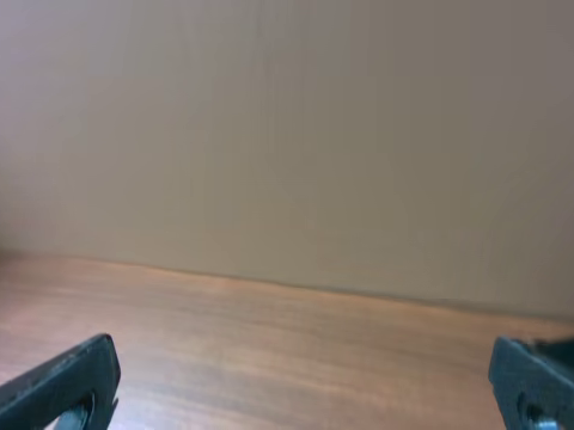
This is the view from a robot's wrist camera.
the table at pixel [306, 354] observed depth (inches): 20.2
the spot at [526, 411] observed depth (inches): 3.1
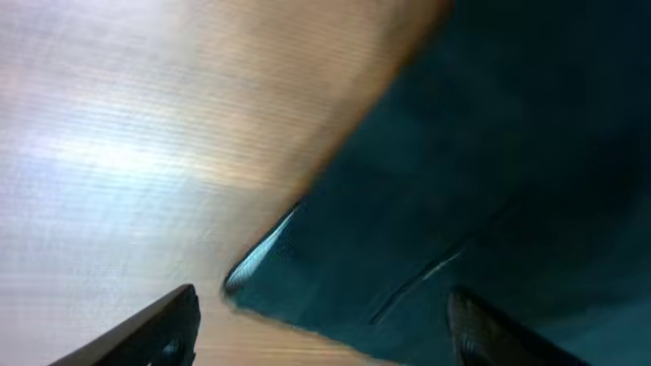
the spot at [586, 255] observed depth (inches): 8.2
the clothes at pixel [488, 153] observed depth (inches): 6.2
